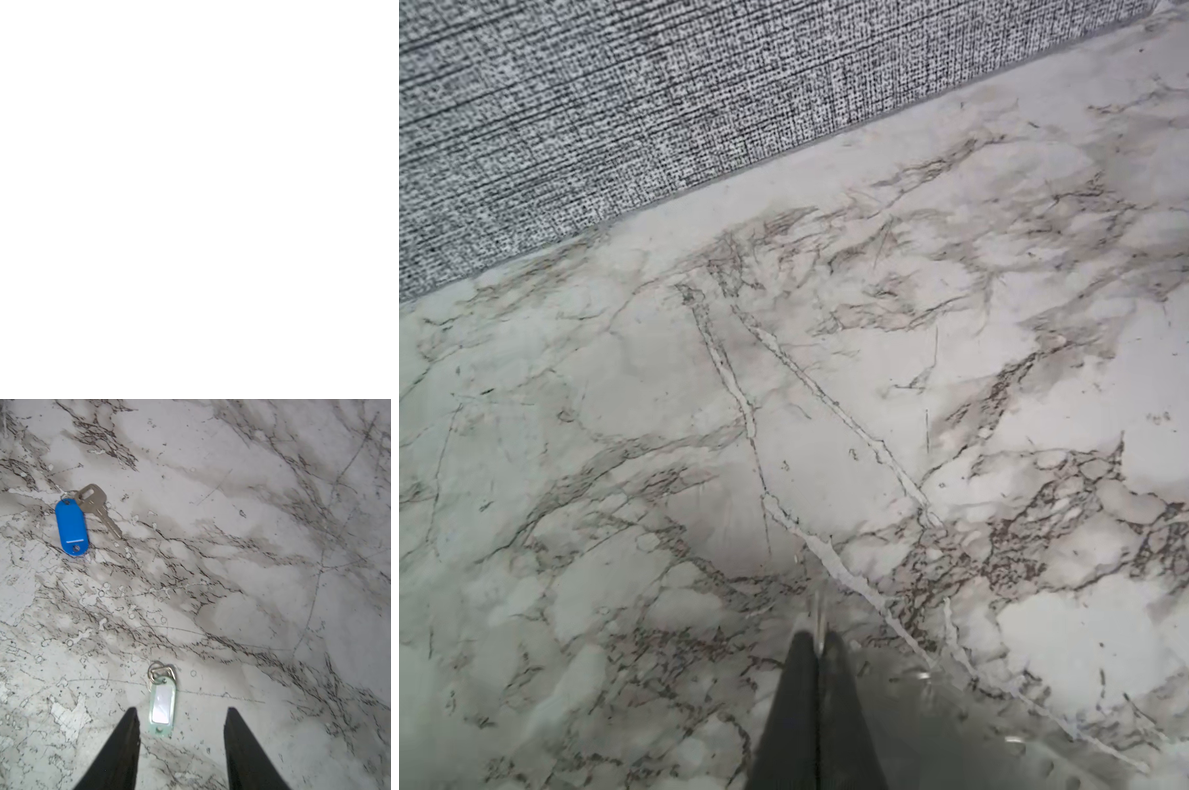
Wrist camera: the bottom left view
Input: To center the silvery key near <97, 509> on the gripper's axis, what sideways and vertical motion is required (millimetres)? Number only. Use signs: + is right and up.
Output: (-77, +55)
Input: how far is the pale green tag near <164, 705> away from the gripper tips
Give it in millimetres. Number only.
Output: 117
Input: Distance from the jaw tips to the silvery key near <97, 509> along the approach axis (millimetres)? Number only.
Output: 159
